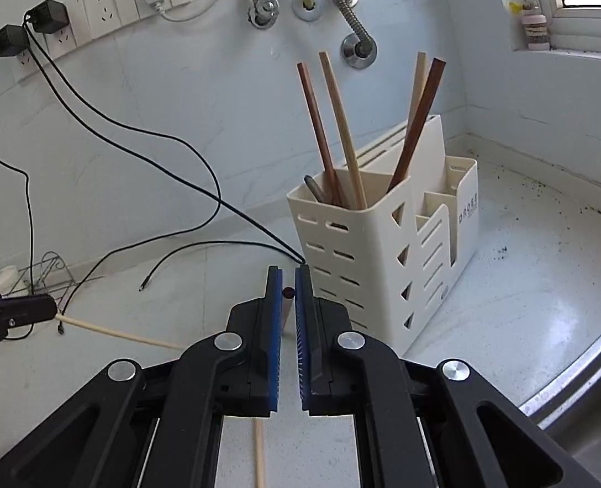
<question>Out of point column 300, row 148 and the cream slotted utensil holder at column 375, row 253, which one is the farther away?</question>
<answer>Point column 300, row 148.</answer>
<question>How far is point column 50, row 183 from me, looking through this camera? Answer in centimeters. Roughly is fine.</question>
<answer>48 cm.</answer>
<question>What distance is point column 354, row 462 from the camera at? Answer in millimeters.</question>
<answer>221 mm.</answer>
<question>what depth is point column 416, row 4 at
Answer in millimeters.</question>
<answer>476 mm.</answer>
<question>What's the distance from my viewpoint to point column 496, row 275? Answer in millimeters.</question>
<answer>340 mm.</answer>
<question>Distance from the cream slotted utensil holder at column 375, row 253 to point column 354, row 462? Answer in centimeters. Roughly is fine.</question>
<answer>16 cm.</answer>
